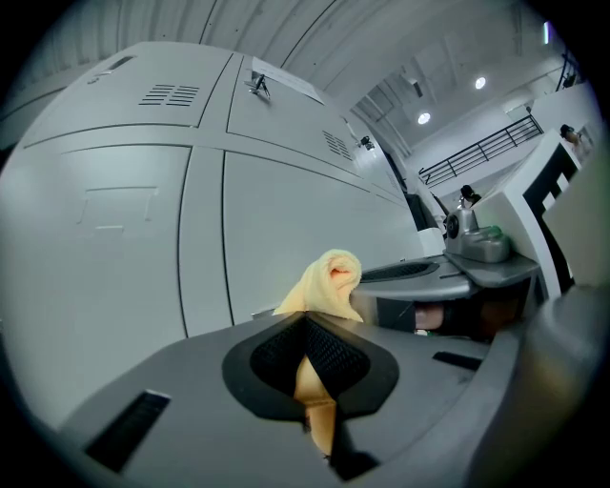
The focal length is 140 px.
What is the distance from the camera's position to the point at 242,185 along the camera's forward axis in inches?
4.67

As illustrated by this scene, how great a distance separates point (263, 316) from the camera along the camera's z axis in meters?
0.099

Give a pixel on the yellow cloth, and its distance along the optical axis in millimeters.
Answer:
(329,282), 80 millimeters

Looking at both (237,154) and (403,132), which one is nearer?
(237,154)

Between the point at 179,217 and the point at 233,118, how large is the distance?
14.1 cm

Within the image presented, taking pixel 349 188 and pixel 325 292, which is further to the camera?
pixel 349 188

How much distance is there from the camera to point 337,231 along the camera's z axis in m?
0.174

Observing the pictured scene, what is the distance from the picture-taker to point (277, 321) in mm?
86

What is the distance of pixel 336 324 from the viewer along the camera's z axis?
84 millimetres

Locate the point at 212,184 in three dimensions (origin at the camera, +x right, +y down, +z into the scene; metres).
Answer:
(-0.076, -0.047, 0.102)

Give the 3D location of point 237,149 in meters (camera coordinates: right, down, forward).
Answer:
(-0.068, -0.095, 0.125)

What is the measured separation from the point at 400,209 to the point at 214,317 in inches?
18.98

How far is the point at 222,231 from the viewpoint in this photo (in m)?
0.100

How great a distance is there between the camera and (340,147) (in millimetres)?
264

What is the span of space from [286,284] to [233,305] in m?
0.045

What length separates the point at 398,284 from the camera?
7.0cm

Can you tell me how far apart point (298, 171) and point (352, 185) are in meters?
0.113

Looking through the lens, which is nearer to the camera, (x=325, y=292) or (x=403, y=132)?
(x=325, y=292)
